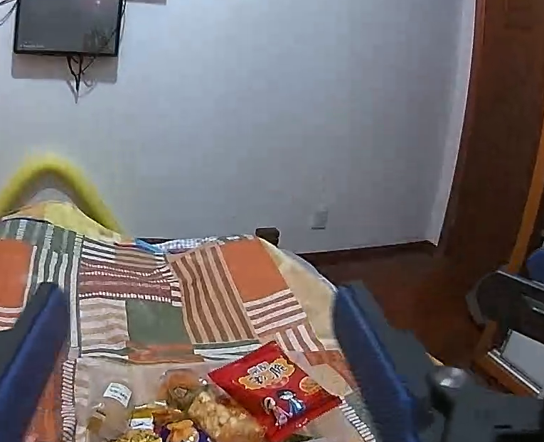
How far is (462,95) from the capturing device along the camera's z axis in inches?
90.60

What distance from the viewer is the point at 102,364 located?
0.557m

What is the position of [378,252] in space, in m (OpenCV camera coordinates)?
(0.622, 0.189, 2.491)

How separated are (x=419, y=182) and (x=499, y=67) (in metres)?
0.810

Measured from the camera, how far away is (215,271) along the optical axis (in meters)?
0.930

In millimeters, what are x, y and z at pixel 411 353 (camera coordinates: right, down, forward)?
(37, 34, 106)

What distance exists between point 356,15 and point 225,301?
1.615 meters

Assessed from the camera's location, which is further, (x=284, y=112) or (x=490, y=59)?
(x=490, y=59)

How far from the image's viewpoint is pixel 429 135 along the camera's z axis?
7.763ft

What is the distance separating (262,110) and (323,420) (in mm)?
1544

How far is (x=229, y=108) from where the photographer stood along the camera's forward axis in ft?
5.875

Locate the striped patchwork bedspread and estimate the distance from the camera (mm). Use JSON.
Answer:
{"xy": [130, 291], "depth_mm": 777}

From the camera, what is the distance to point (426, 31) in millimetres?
2113

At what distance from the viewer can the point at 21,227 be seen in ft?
2.756

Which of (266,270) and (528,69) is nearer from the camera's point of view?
(266,270)

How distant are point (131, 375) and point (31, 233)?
468mm

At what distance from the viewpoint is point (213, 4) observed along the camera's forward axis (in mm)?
1597

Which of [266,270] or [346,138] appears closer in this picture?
[266,270]
